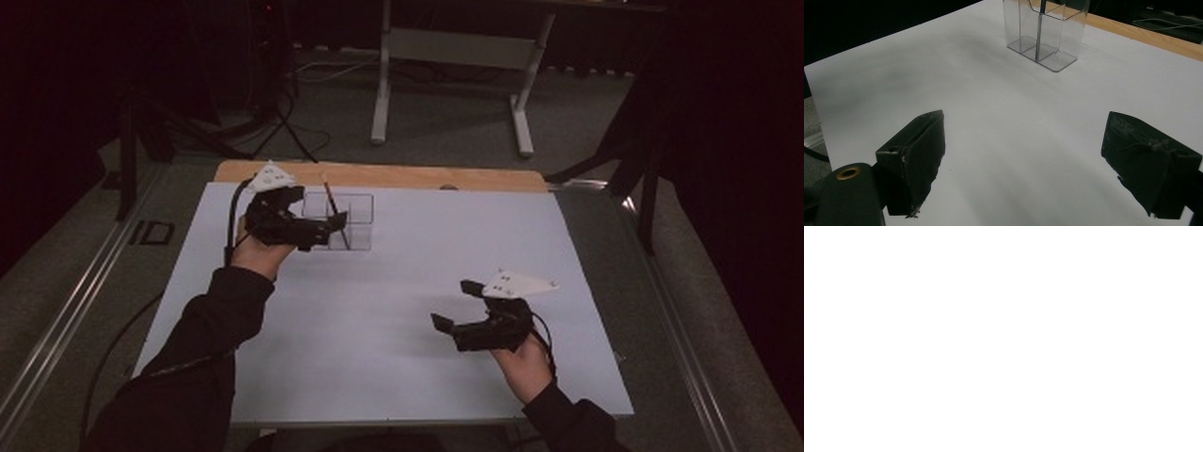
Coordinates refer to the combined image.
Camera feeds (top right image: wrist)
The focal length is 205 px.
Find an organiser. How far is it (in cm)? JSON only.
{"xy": [1053, 33], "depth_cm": 28.8}
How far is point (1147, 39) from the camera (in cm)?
41.5
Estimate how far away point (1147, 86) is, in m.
0.292
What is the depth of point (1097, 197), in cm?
19.6
